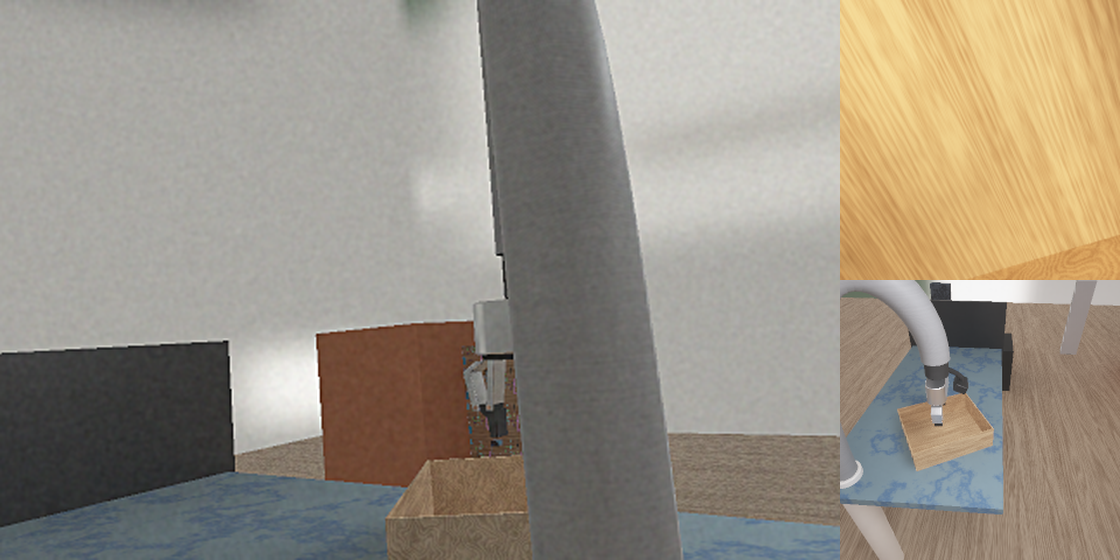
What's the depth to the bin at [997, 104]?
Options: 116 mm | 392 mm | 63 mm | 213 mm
213 mm

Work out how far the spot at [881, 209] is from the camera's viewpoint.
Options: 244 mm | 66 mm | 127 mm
244 mm

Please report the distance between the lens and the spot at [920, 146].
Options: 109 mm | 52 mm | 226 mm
226 mm

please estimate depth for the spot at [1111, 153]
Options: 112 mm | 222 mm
222 mm

